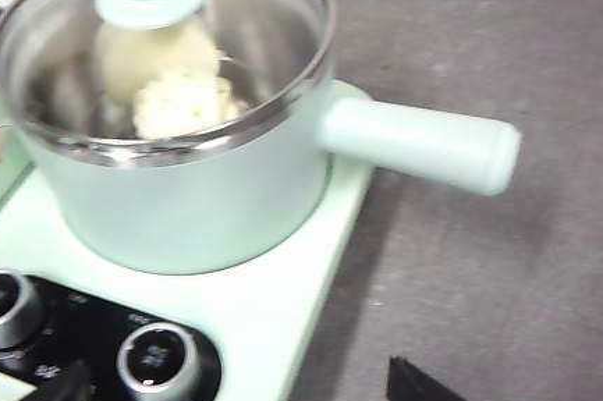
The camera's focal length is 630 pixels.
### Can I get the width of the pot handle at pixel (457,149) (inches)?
1.1 inches.

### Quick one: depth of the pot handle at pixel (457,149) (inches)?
10.3 inches.

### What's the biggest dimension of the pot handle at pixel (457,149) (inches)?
3.2 inches.

